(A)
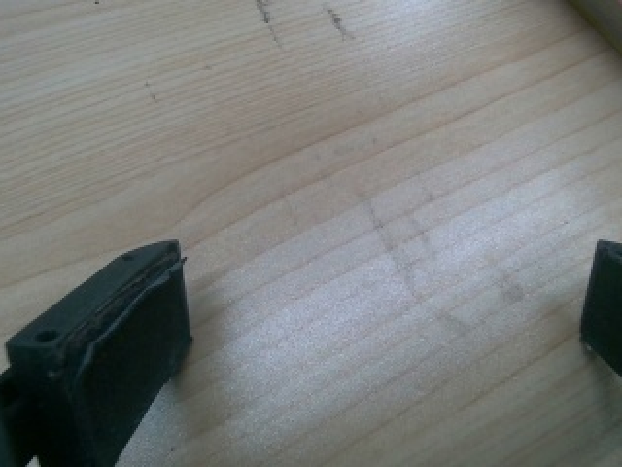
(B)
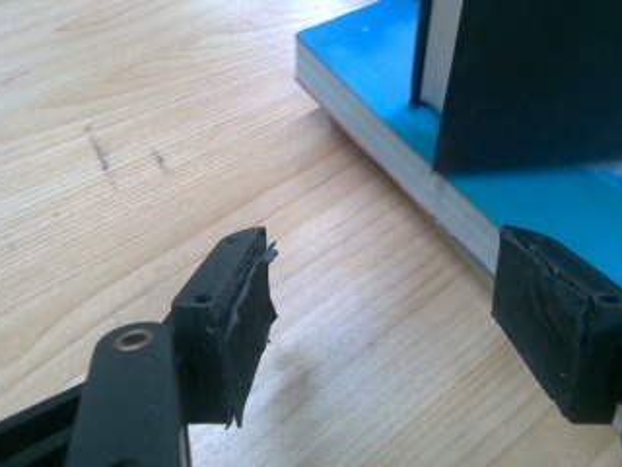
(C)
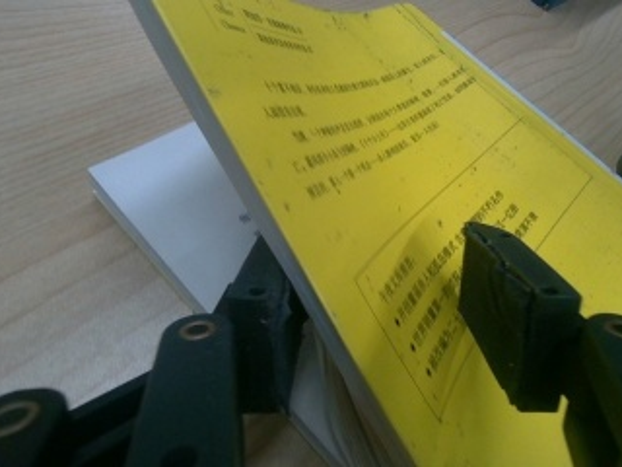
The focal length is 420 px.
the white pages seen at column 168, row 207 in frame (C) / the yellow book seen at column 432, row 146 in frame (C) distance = 86 mm
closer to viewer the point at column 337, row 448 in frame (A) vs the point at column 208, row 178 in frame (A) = the point at column 337, row 448 in frame (A)
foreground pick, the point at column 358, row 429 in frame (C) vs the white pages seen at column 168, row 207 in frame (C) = the point at column 358, row 429 in frame (C)
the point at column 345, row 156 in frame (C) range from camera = 100 mm
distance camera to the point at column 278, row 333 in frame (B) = 146 mm
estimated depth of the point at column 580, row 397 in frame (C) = 64 mm
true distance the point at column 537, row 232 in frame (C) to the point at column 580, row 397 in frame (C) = 86 mm
